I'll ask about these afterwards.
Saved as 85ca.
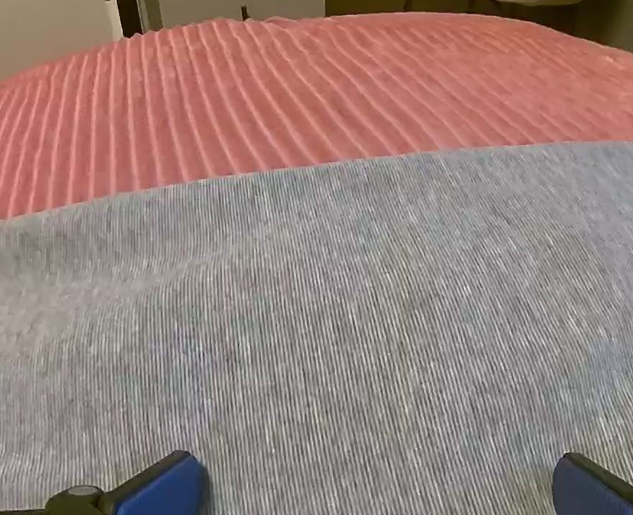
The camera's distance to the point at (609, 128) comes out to 26.6 cm.
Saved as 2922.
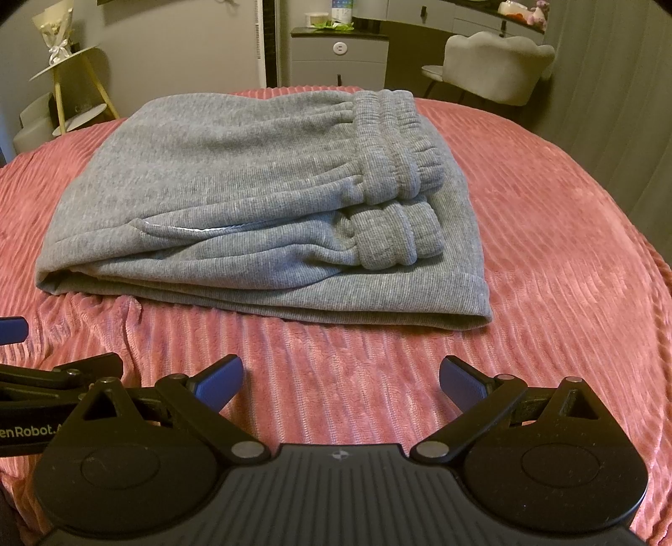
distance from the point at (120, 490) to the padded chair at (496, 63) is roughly 137.0 cm
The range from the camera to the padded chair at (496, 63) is 86.8 cm.
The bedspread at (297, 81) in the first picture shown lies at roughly 32.5 cm from the camera.
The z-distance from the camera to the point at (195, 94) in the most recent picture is 27.9 cm.
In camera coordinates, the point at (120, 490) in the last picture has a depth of 3.9 cm.
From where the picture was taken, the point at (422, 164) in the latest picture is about 18.1 cm away.
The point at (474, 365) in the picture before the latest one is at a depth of 15.3 cm.
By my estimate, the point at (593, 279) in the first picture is 17.1 cm from the camera.
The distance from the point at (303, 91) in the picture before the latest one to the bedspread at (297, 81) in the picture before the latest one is 1.7 cm.
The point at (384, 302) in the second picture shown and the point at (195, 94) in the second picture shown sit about 31.1 cm from each other.
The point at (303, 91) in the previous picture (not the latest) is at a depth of 31.2 cm.
